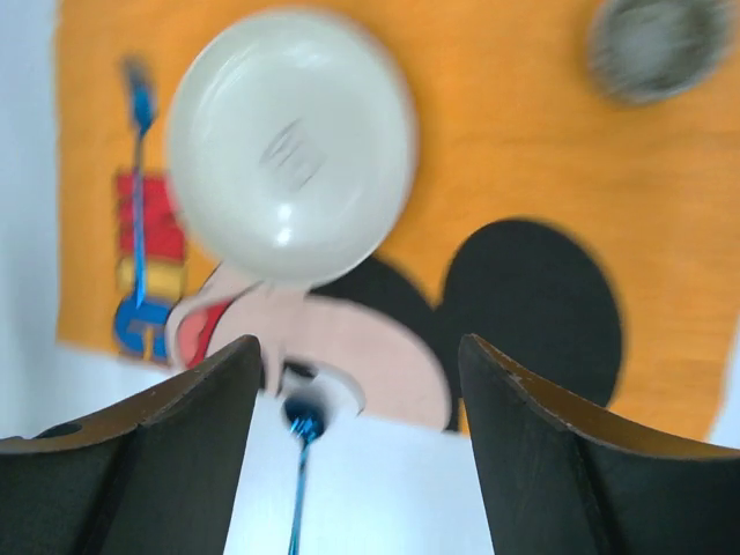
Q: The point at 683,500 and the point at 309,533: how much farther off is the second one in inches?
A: 14.3
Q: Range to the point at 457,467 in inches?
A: 14.5
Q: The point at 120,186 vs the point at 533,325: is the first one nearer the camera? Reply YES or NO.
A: NO
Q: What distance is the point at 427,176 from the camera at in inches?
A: 13.1
